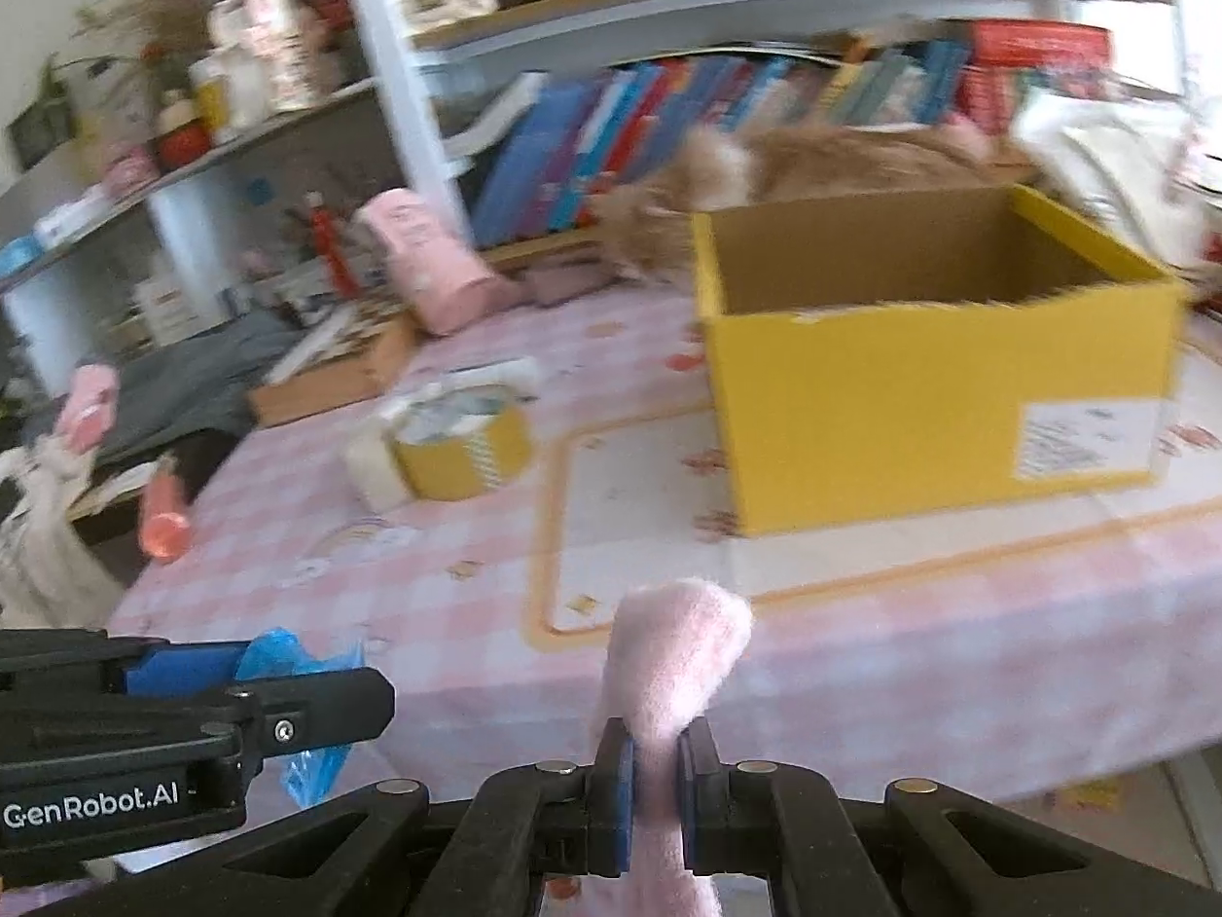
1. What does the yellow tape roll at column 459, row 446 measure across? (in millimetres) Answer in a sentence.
Width-wise, the yellow tape roll at column 459, row 446 comes in at 87 millimetres.
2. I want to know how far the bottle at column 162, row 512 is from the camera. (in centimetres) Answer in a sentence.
The distance between the lens and the bottle at column 162, row 512 is 48.2 centimetres.
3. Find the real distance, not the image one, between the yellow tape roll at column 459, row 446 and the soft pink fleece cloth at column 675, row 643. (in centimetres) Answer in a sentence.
The straight-line distance between the yellow tape roll at column 459, row 446 and the soft pink fleece cloth at column 675, row 643 is 33.6 centimetres.
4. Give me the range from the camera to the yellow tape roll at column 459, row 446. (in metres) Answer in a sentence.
In this image, the depth of the yellow tape roll at column 459, row 446 is roughly 0.435 metres.
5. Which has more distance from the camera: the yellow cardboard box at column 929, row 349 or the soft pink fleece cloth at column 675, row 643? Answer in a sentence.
Measured from the camera, the farther of the soft pink fleece cloth at column 675, row 643 and the yellow cardboard box at column 929, row 349 is the yellow cardboard box.
